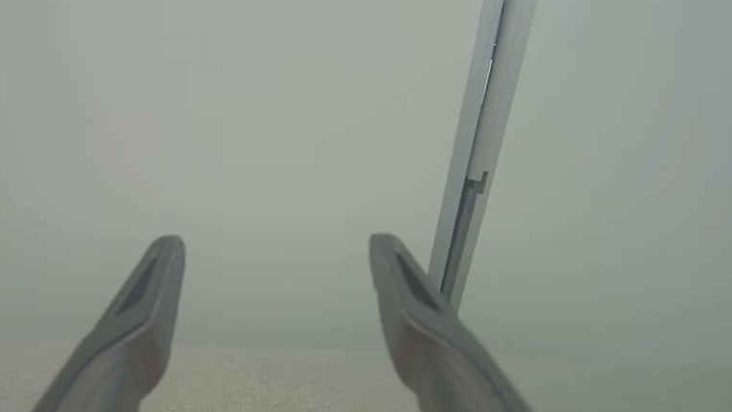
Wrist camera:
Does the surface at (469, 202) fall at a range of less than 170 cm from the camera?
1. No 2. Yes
2
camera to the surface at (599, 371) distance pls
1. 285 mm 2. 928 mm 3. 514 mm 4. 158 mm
3
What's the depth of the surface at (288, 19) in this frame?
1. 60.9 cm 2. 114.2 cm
1
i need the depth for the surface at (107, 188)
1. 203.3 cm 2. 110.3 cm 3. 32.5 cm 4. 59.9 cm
4
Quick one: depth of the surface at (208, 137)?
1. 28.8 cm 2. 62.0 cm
2
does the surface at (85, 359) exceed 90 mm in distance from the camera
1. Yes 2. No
2
